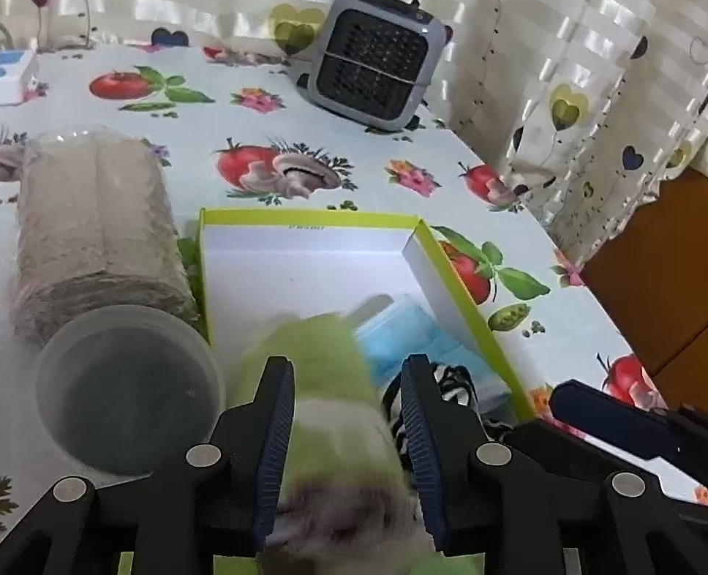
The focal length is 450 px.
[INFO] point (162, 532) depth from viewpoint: 5.9 centimeters.
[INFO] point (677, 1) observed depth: 52.1 centimeters.
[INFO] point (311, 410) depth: 15.4 centimeters.
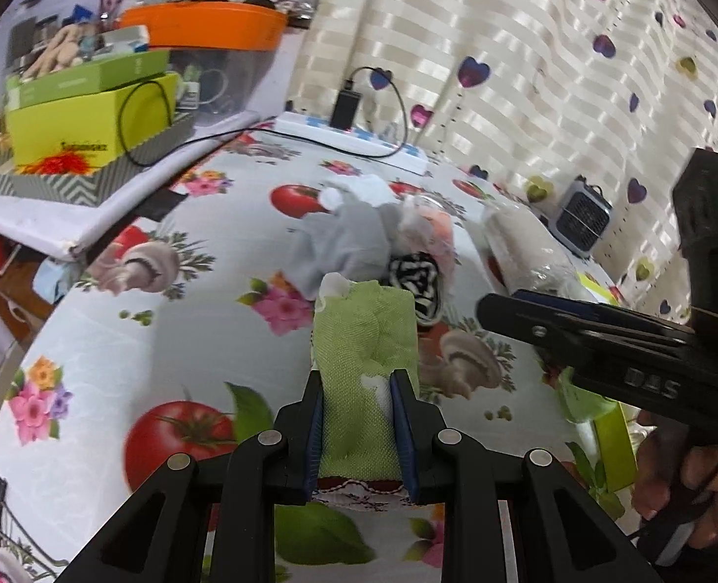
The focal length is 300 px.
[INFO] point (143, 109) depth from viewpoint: 24.5 centimeters.
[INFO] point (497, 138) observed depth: 50.9 centimeters.
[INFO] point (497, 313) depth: 13.8 centimeters.
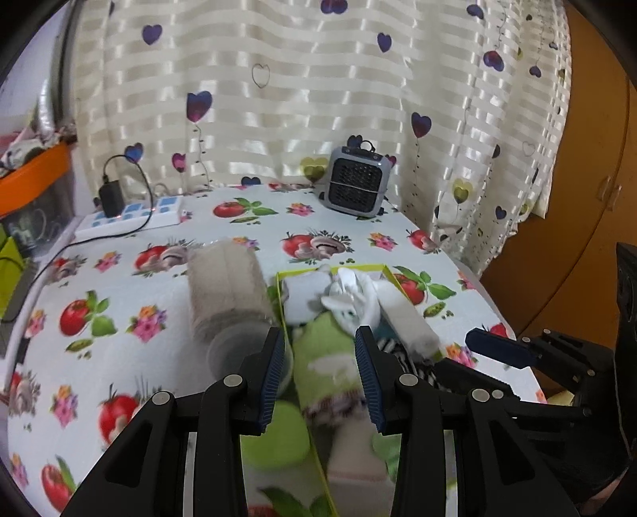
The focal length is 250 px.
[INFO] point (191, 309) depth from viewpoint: 21.9 centimeters.
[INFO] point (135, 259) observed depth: 31.4 centimeters.
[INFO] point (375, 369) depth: 8.5 centimeters.
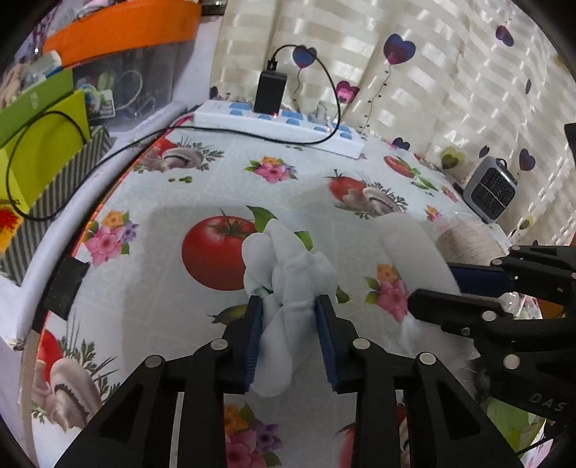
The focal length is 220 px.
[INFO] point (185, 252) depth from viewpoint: 15.0 centimeters.
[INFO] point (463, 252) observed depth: 16.4 centimeters.
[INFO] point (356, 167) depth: 29.3 centimeters.
